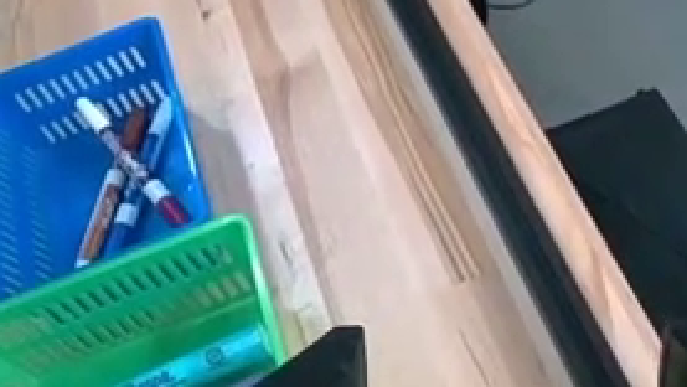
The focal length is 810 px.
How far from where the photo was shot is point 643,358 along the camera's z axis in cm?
33.6

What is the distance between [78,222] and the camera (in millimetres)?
477

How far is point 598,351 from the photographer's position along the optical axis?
1.128 feet

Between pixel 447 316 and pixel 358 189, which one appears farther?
pixel 358 189

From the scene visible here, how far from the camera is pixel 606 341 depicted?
344mm

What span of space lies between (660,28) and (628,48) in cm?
8.0

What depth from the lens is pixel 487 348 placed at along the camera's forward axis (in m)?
0.371

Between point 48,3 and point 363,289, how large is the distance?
341 mm

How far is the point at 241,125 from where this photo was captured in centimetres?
48.9

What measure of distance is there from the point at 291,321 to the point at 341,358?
0.318 metres

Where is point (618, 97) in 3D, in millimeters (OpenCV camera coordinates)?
(511, -178, 1442)

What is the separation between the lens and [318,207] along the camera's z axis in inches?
17.37

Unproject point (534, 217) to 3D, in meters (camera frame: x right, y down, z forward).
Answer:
(0.095, 0.012, 0.389)

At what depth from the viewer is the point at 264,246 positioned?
0.436 metres

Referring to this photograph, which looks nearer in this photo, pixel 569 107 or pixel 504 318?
pixel 504 318

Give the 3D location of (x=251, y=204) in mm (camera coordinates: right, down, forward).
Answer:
(-49, 6, 454)

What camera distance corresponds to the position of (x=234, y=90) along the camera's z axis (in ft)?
1.660

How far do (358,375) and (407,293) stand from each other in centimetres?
30.5

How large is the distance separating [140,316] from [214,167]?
0.342 ft

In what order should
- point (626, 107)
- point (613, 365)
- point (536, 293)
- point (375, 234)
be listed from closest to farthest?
point (613, 365), point (536, 293), point (375, 234), point (626, 107)

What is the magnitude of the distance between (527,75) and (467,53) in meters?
1.108

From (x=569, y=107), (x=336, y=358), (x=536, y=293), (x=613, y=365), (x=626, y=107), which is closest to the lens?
(x=336, y=358)

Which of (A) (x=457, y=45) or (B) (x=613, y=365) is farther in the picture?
(A) (x=457, y=45)
